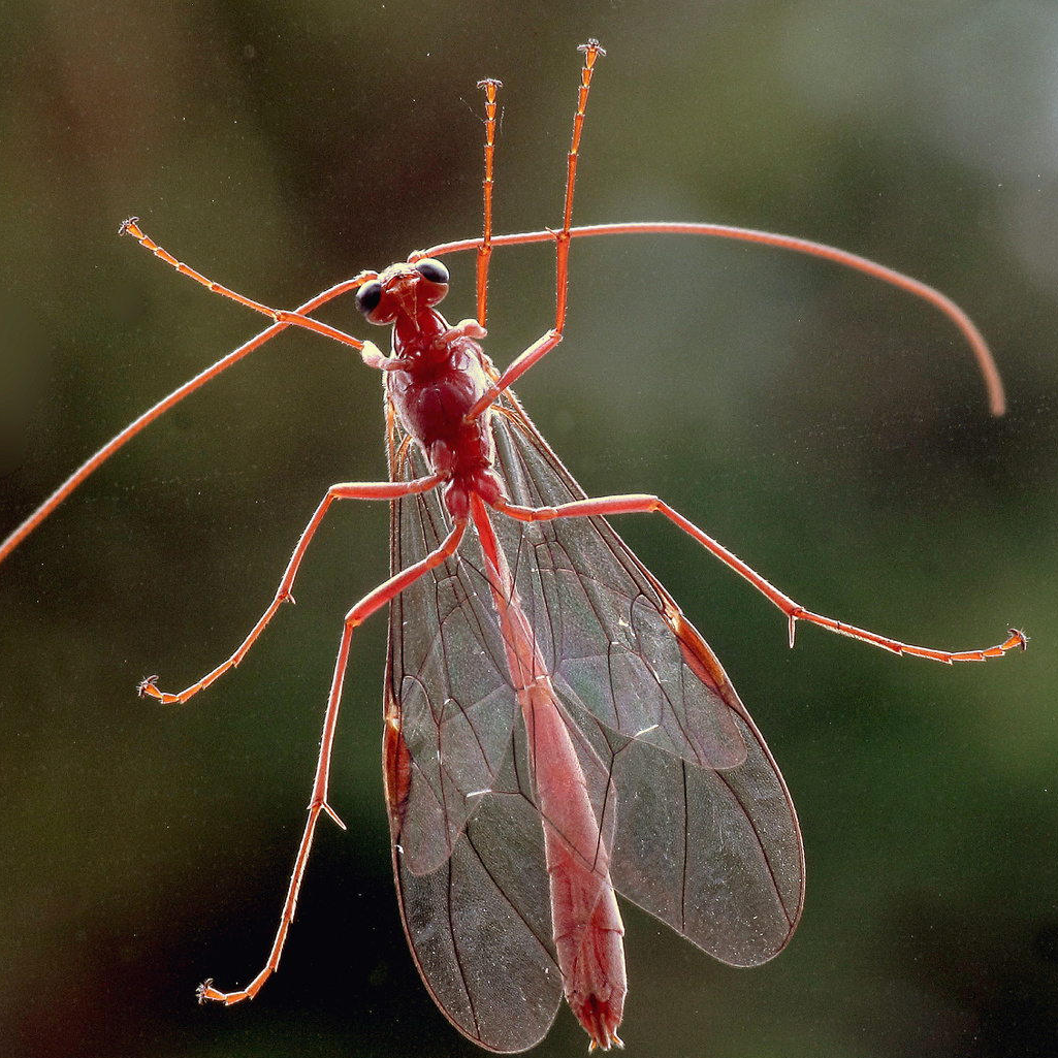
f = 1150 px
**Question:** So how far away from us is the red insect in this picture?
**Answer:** 1.0 inches

